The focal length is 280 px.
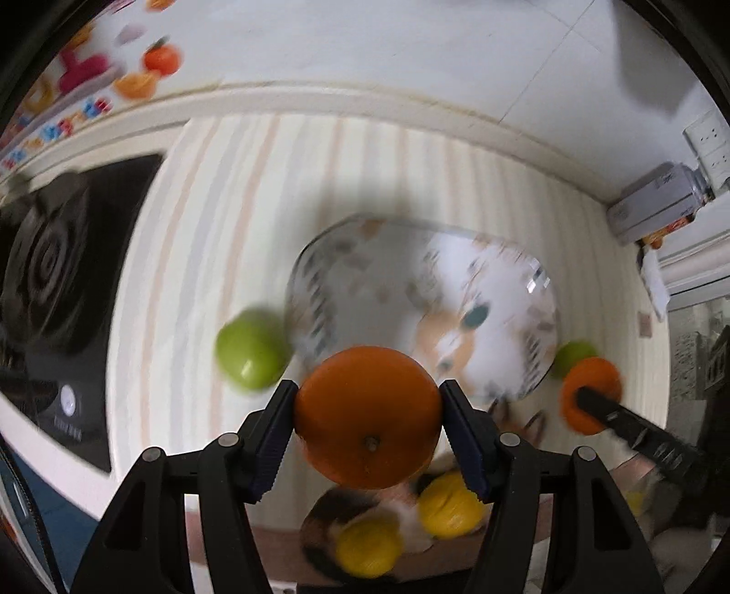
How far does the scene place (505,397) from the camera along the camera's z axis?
234mm

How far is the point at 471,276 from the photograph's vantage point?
0.896 ft

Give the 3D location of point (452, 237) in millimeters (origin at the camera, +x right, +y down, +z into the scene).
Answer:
(83, -72, 258)

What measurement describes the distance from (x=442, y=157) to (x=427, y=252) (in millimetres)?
150

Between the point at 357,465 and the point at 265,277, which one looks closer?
the point at 357,465

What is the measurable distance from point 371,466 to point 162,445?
0.246m

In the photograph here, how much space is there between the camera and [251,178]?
0.264 metres

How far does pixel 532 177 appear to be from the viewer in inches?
13.15

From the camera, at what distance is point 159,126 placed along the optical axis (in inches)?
10.13

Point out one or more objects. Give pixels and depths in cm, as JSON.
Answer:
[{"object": "small green fruit", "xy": [576, 355], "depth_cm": 24.4}, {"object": "plate", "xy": [388, 274], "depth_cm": 25.9}]

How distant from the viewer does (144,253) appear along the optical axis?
0.230m

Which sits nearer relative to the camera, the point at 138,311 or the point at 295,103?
the point at 138,311

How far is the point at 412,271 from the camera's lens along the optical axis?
264mm

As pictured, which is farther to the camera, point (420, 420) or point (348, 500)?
point (348, 500)

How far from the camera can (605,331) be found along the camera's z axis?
0.310 metres

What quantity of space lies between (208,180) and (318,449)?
30.5 cm

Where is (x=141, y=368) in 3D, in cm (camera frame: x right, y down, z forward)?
(-22.8, 5.8, 21.0)

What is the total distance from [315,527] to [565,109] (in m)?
0.570
